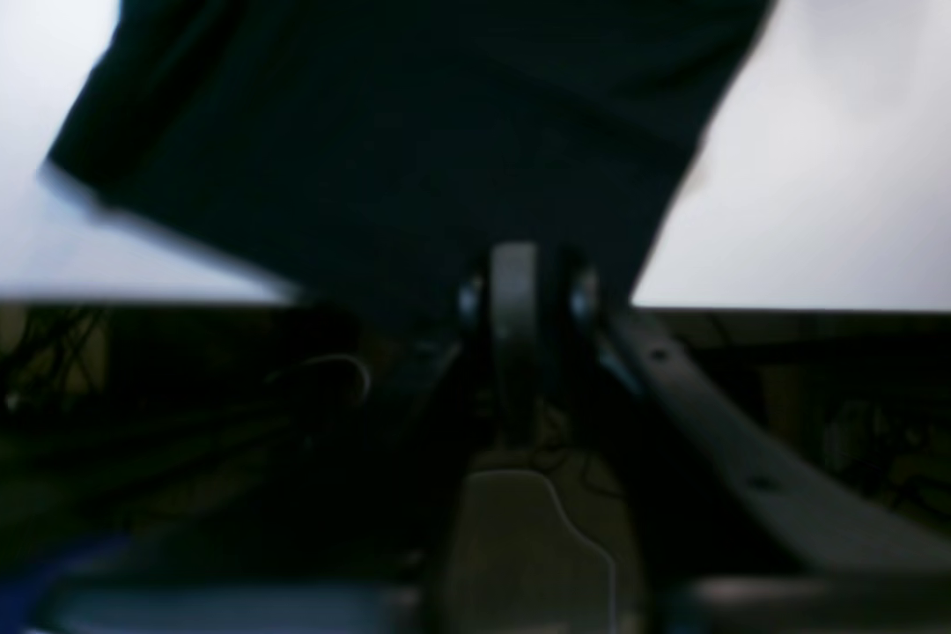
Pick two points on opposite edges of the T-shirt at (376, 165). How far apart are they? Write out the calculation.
Physical size ≈ 22.3 cm
Endpoints: (58, 165), (686, 165)
Size in pixels = 686 - 58 = 628 px
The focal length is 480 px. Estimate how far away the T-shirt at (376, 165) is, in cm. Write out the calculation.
Depth = focal length · physical size / size in pixels = 480 · 22.3 / 628 = 17.0 cm
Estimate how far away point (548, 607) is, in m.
0.925
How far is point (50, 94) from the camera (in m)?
0.153
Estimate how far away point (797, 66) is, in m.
0.229
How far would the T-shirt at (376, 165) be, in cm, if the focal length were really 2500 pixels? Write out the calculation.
Depth = focal length · physical size / size in pixels = 2500 · 22.3 / 628 = 88.8 cm
